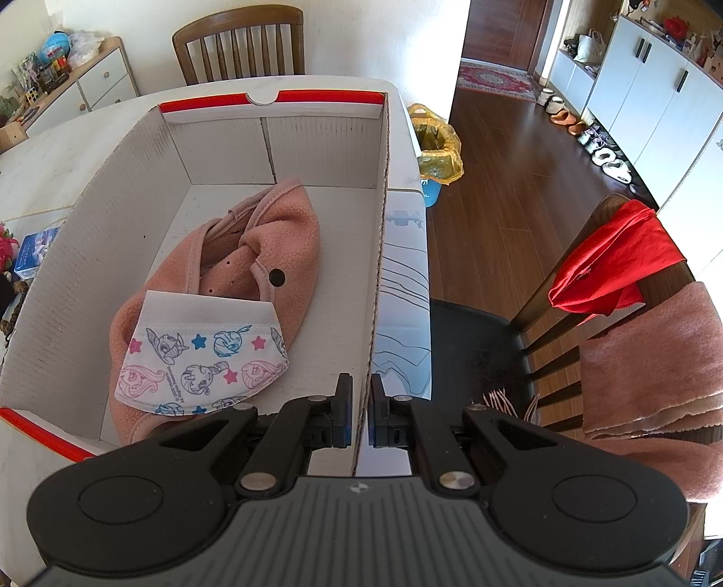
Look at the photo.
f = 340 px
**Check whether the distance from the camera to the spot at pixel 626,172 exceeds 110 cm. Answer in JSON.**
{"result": true}

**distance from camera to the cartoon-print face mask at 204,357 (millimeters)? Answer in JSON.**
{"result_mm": 176}

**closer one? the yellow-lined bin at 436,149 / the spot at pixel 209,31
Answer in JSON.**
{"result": "spot at pixel 209,31"}

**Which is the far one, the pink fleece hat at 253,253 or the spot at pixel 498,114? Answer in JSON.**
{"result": "spot at pixel 498,114"}

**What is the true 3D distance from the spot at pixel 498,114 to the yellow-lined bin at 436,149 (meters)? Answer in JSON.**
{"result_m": 0.968}

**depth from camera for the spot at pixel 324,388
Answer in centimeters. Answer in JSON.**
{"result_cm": 21.6}

